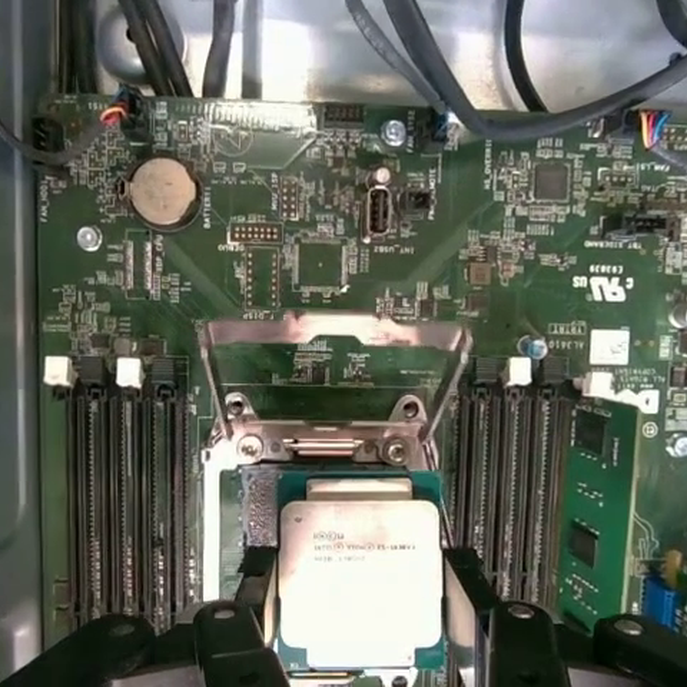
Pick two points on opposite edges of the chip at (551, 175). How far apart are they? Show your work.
True size ≈ 1.2 cm
Edges: (551, 162), (551, 199)
Size in pixels = 199 − 162 = 37 px
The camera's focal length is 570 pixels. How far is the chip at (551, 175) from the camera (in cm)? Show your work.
Depth = focal length × true size ÷ size in pixels = 570 × 1.2 ÷ 37 = 18.5 cm
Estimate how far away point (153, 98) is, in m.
0.18
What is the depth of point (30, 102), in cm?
17.0
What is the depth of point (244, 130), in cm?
17.8
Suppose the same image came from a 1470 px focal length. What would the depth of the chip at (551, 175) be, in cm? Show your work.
Depth = focal length × true size ÷ size in pixels = 1470 × 1.2 ÷ 37 = 47.7 cm
